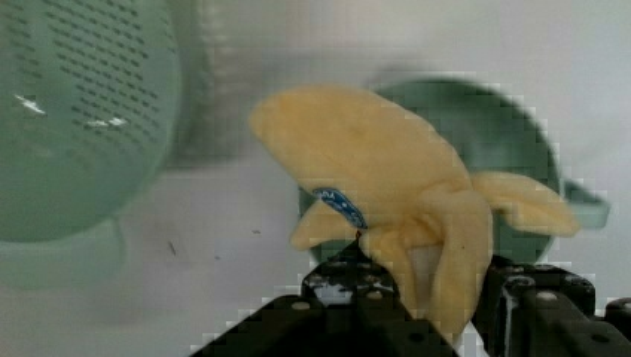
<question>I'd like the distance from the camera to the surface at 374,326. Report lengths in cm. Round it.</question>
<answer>Approx. 9 cm.</answer>
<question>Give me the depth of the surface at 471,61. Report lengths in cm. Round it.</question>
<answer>Approx. 28 cm.</answer>
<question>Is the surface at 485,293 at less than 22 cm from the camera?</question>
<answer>Yes.</answer>
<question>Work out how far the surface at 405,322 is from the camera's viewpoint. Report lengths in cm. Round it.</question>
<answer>Approx. 9 cm.</answer>
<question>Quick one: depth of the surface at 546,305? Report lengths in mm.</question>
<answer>Approx. 113 mm.</answer>
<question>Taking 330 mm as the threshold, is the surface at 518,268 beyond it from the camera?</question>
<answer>No.</answer>
